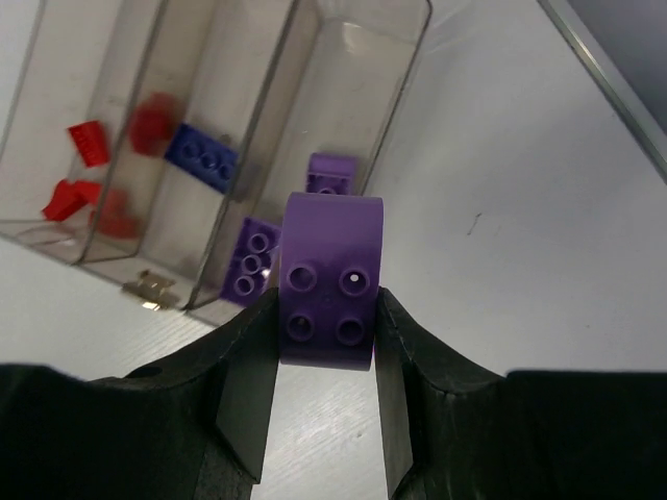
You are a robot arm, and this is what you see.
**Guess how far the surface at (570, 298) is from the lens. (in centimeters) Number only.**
29

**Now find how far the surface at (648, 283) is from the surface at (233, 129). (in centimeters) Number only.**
32

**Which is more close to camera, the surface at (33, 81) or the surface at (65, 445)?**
surface at (65, 445)

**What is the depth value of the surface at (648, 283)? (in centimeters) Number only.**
28

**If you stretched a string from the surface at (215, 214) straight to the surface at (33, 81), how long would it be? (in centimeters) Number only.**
14

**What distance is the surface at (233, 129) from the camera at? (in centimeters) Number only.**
31

